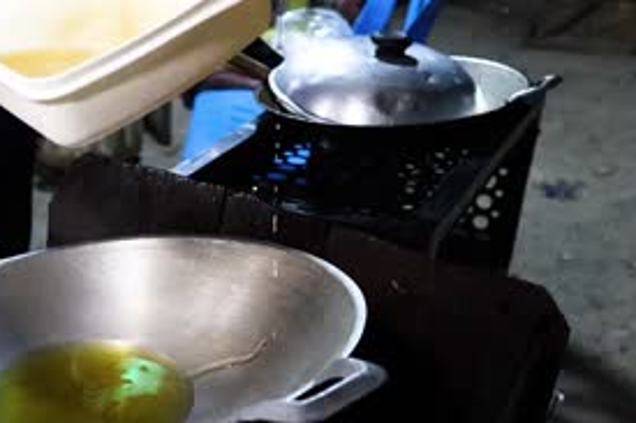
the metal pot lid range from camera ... 5.4 ft
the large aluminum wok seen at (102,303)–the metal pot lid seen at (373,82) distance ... 1.5 ft
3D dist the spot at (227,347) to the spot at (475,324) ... 0.7 ft
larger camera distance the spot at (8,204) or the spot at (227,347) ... The spot at (8,204)
